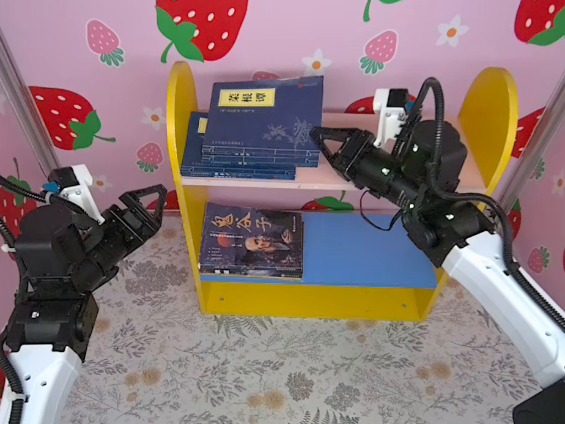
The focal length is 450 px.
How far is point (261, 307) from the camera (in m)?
1.027
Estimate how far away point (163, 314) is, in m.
1.039
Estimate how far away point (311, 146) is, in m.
0.689
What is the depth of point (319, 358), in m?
0.962
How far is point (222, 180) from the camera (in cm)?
71.7
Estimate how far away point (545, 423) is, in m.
0.481
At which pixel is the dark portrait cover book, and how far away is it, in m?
(237, 240), 0.933 m
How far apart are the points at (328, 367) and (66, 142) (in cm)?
82.1
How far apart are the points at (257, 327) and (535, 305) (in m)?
0.621
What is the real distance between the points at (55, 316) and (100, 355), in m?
0.510
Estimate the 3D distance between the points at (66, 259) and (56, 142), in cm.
70.8
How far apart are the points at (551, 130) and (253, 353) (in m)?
0.861
